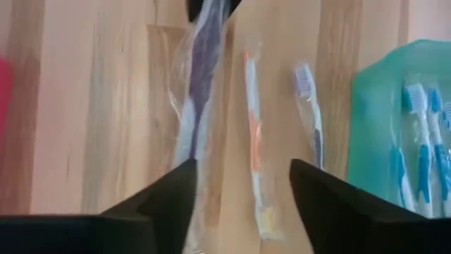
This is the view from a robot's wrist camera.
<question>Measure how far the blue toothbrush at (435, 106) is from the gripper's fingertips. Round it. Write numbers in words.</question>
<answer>twenty-six centimetres</answer>
